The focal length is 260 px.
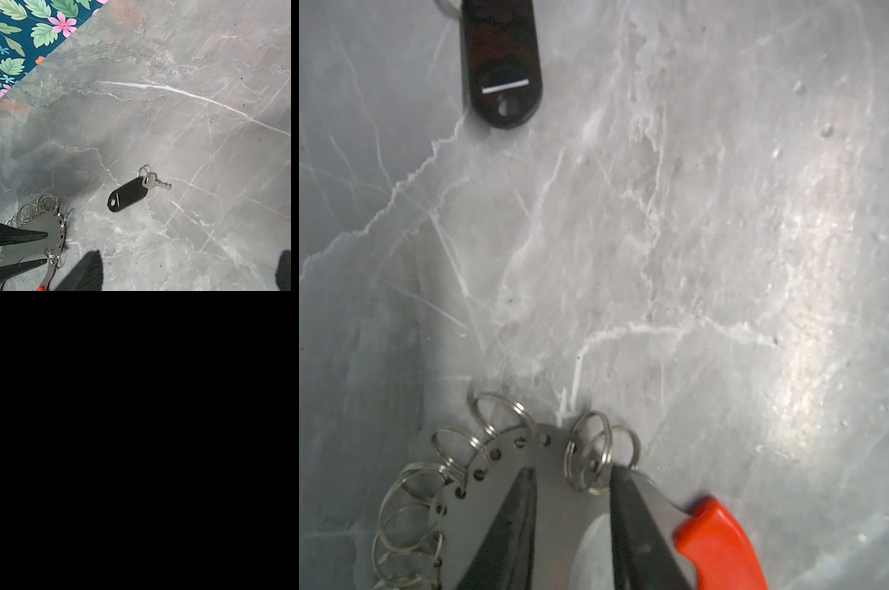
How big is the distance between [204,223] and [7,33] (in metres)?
0.606

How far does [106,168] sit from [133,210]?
0.072 metres

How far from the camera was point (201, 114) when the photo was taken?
0.797 ft

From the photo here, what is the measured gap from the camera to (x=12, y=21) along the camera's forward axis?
0.577m

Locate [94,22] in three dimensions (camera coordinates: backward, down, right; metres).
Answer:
(-0.485, -0.218, -0.092)

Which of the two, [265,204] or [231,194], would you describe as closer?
[265,204]

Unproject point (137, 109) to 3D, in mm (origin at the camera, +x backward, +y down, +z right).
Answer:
(-316, -42, -8)

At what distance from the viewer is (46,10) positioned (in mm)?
548

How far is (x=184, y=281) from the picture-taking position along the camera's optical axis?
0.690ft

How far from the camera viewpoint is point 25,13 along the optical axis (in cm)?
55.8

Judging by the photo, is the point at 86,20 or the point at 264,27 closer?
the point at 264,27

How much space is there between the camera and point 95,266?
103 millimetres

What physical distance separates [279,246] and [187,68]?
184 millimetres

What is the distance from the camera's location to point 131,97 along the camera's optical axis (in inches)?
13.10

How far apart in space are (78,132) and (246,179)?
272 millimetres

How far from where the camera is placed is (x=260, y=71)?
20.9 centimetres

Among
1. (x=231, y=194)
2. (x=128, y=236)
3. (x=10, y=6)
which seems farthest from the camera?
(x=10, y=6)

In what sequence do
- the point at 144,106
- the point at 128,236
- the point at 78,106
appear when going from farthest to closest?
the point at 78,106 > the point at 144,106 > the point at 128,236

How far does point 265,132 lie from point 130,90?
0.634 feet

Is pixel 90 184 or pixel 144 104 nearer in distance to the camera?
pixel 144 104

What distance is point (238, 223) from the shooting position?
190 millimetres

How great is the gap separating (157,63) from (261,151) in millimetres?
175

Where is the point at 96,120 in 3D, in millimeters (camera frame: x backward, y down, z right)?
(-373, -34, -64)
